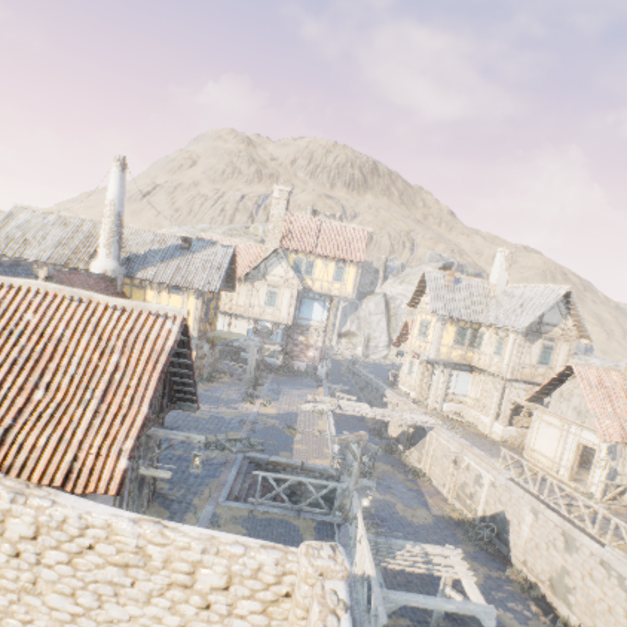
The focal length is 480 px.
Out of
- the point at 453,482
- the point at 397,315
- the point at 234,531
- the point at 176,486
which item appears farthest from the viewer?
the point at 397,315

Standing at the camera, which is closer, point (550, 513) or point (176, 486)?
point (176, 486)

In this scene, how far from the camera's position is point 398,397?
1438 inches

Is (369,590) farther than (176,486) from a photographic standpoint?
Yes

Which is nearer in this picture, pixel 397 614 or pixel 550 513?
pixel 397 614

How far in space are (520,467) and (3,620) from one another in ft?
75.9

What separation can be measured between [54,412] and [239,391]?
21.2m

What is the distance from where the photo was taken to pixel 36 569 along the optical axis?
24.2ft

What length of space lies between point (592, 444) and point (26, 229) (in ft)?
108

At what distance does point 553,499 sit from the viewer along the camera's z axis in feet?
64.3

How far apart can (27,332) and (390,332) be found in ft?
222

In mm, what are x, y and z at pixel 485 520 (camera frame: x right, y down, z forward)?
(8668, 10458, 22570)

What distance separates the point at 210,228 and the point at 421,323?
5437 centimetres

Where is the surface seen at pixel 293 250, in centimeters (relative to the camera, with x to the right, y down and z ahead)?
(-153, -484, 3914)

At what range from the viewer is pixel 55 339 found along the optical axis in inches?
389

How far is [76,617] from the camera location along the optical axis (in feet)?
24.0

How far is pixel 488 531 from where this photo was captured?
71.1 ft

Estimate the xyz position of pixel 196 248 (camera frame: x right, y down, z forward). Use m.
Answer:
(-7.17, -3.82, 30.43)

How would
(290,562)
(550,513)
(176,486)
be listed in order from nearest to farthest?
1. (290,562)
2. (176,486)
3. (550,513)

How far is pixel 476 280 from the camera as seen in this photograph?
114 ft

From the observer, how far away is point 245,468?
1789cm

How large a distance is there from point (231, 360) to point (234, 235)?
4048 centimetres

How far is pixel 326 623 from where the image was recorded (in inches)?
217
